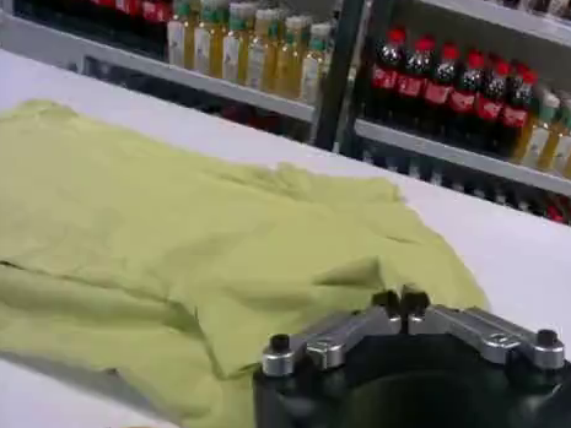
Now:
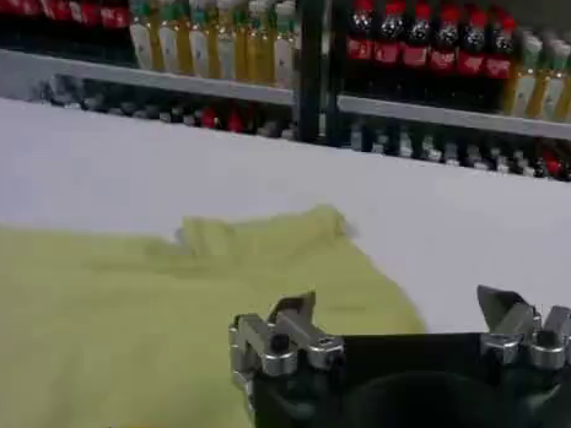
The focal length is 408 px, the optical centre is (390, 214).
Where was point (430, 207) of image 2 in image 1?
[440, 227]
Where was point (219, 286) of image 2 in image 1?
[220, 261]
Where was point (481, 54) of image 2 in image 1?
[500, 102]
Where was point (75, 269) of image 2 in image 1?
[76, 220]
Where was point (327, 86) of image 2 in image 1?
[347, 109]
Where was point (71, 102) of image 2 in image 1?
hidden
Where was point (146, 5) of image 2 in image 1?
[188, 6]
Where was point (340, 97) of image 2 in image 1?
[358, 121]
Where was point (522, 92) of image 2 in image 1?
[535, 144]
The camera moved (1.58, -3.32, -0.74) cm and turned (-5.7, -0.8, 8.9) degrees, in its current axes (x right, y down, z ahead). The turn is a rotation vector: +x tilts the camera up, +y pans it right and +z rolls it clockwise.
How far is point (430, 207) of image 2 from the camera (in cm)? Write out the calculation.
Match in image 1: (440, 227)
Lens distortion: small
Corrected for the turn = (440, 227) rotated by (5.7, 0.8, -8.9) degrees = (444, 178)
Disparity in y = 178 − 207 = -29 px
Pixels from centre = 178 − 214 = -36 px
Depth = (focal length × move down − pixels from centre × move ahead) / disparity = (408 × (-3.32) − (-36) × (-0.74)) / (-29) = (-1354.56 − 26.64) / (-29) = -1381.2 / (-29) = 47.6 cm
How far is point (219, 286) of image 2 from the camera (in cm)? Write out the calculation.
Match in image 1: (220, 261)
Lens distortion: small
Corrected for the turn = (220, 261) rotated by (5.7, 0.8, -8.9) degrees = (234, 245)
Disparity in y = 245 − 286 = -41 px
Pixels from centre = 245 − 214 = 31 px
Depth = (focal length × move down − pixels from centre × move ahead) / disparity = (408 × (-3.32) − 31 × (-0.74)) / (-41) = (-1354.56 − (-22.94)) / (-41) = -1331.62 / (-41) = 32.5 cm
